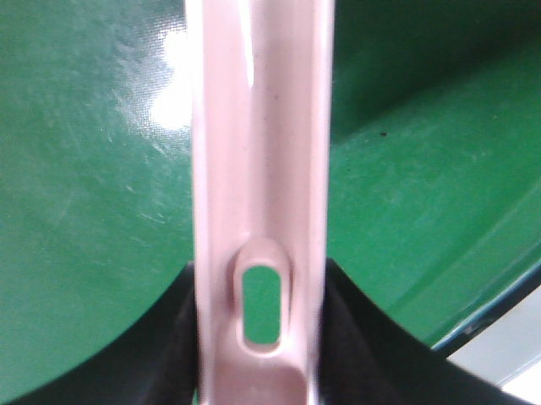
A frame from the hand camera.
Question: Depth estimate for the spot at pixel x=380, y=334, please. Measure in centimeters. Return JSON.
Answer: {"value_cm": 7.7}

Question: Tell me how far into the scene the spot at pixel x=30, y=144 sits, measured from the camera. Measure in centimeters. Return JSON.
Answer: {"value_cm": 19.6}

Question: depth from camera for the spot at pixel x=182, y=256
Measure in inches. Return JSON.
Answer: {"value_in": 8.9}

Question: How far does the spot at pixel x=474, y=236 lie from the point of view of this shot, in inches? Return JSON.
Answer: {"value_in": 7.9}

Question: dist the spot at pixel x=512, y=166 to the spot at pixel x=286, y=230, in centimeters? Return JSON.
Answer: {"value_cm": 12.2}

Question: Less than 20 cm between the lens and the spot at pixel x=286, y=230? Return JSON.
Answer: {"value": true}

